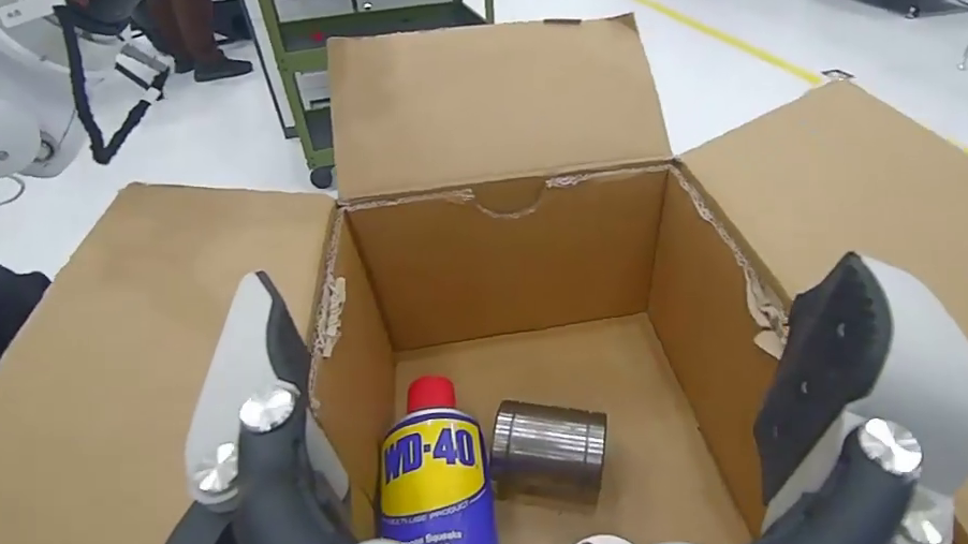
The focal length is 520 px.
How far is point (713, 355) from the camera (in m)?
0.328
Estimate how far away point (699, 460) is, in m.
0.349
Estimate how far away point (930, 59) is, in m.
2.621
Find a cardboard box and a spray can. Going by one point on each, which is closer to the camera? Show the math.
Cardboard box: at (523, 240), depth: about 36.9 cm
Spray can: at (437, 484), depth: about 28.5 cm
Comparison: 28.5 < 36.9
Closer: spray can
